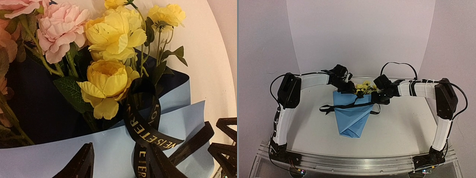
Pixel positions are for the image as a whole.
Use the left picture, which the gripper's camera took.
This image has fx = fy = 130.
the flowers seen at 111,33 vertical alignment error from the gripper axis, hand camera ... 75 millimeters up
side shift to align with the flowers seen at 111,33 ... 10 millimeters to the left
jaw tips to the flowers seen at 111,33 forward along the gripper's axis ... 57 millimeters
